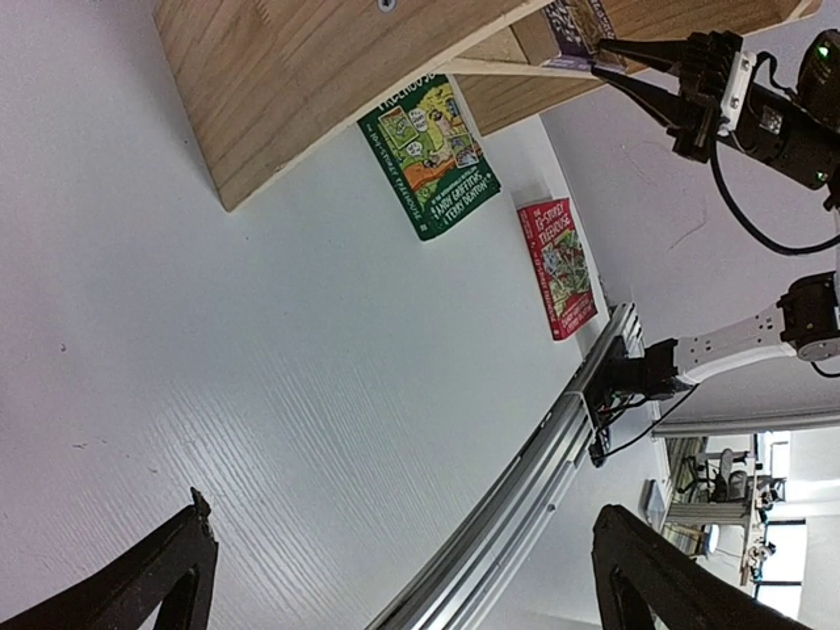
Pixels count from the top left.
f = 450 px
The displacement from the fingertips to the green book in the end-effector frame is 2.9 cm to the right, 2.7 cm up and 41.5 cm forward.
